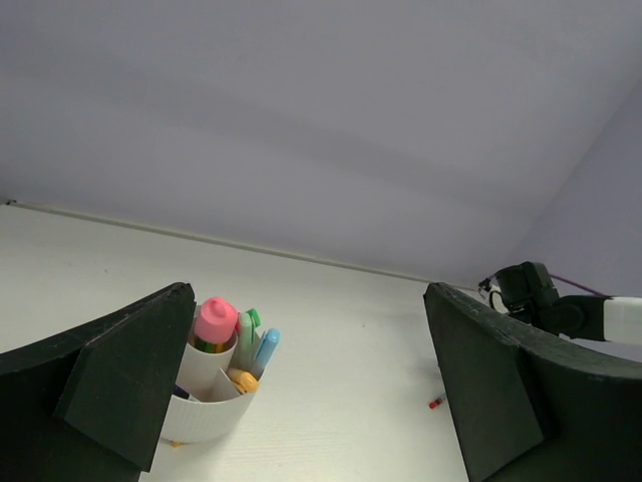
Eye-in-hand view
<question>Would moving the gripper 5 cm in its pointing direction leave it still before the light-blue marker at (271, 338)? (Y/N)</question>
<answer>Y</answer>
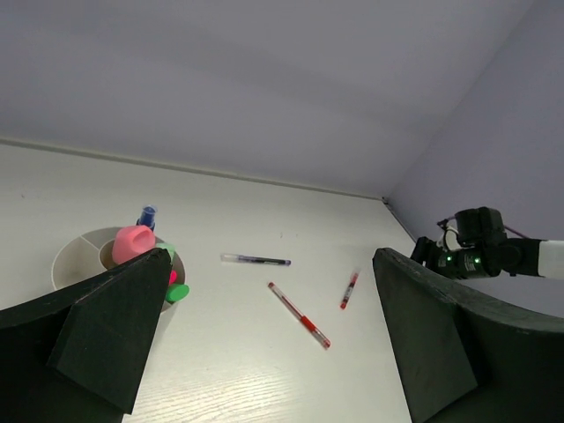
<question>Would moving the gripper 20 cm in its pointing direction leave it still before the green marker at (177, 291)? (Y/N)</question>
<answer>N</answer>
